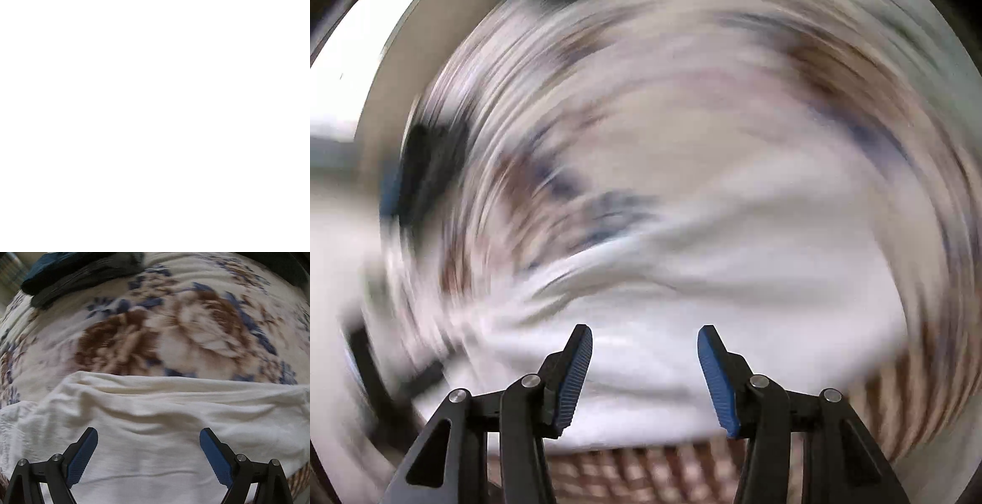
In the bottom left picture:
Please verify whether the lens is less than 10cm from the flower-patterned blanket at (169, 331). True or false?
False.
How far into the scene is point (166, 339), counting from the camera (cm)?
22.6cm.
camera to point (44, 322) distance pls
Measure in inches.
11.4in.
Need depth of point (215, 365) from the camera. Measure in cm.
21.1cm.
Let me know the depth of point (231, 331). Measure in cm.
21.6cm.
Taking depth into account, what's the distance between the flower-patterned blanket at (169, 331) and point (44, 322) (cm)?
37.2cm.
